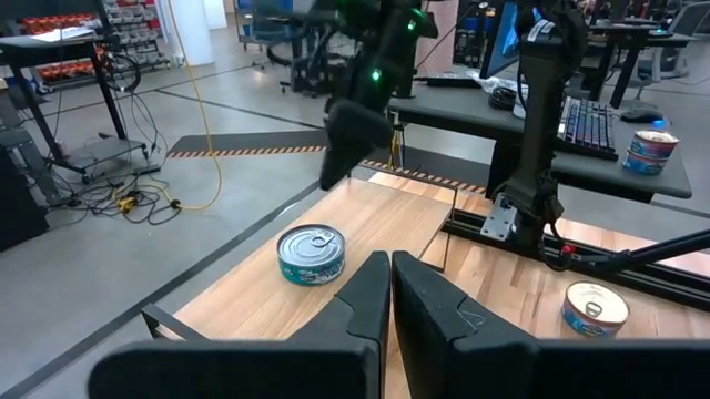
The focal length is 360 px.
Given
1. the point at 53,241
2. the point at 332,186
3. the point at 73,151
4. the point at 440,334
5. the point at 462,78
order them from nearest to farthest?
1. the point at 440,334
2. the point at 332,186
3. the point at 462,78
4. the point at 53,241
5. the point at 73,151

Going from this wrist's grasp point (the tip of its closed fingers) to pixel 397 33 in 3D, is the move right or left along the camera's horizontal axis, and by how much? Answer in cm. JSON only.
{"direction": "right", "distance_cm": 3.0}

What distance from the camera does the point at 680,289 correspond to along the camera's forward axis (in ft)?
1.98

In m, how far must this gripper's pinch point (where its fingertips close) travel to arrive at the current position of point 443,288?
0.03

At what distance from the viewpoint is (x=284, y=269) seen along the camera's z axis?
0.43 m

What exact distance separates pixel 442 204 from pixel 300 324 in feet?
1.04

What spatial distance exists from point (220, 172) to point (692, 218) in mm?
3313

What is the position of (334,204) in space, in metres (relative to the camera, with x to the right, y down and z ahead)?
(-0.039, 0.002, 0.596)

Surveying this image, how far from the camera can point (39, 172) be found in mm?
2257

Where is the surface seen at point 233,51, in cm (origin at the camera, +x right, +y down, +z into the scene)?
(-216.3, -263.9, 620.7)

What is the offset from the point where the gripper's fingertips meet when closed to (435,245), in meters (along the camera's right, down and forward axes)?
(0.148, 0.067, 0.624)

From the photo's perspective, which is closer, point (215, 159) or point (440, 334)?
point (440, 334)

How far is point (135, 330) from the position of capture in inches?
62.13

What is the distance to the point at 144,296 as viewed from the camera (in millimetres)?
1751

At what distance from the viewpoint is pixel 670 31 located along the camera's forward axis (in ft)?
11.01

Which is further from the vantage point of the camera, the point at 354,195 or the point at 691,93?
the point at 691,93

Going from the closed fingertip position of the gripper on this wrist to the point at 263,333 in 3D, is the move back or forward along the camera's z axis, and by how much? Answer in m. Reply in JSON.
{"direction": "forward", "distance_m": 0.268}

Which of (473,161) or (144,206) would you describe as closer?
(144,206)

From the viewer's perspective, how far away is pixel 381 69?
0.37 meters

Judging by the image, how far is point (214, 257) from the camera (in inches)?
78.81

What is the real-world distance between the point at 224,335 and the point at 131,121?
411.9 cm

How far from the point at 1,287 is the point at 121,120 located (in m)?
1.80

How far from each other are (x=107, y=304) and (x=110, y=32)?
6.391ft

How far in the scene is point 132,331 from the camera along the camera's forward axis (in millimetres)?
1578

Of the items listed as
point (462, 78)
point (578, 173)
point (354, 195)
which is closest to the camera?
point (354, 195)

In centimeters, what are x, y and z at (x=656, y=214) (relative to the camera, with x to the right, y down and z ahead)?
(192.9, 7.3, 229.7)

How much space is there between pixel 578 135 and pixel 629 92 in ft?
13.51
